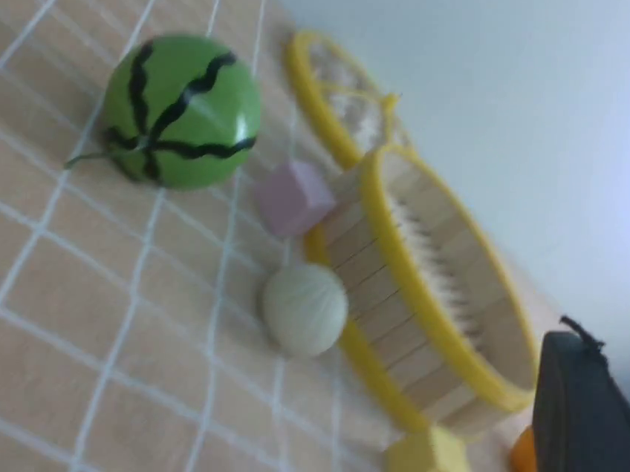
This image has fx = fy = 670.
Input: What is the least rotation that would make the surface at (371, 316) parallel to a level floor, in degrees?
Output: 87
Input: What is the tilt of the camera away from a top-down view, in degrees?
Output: 66
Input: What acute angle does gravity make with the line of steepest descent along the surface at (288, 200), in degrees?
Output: 1
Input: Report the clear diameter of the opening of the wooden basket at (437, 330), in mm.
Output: 206
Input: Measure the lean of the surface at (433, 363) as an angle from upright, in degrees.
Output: 1
